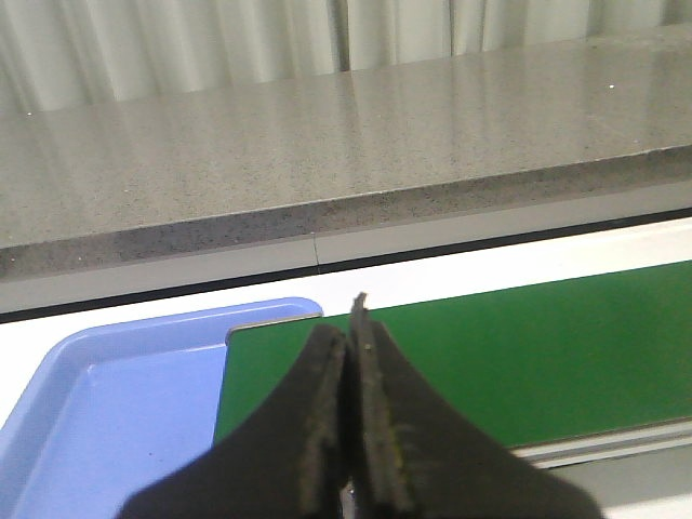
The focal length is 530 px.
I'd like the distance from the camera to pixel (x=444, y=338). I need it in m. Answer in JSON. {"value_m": 0.393}
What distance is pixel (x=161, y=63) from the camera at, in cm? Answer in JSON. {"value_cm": 109.9}
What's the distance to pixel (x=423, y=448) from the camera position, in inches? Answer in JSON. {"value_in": 2.6}
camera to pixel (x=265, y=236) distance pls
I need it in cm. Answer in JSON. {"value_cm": 58.9}
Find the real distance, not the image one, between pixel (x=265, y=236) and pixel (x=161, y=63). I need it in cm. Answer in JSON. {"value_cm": 68.6}
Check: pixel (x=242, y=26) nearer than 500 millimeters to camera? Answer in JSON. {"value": false}
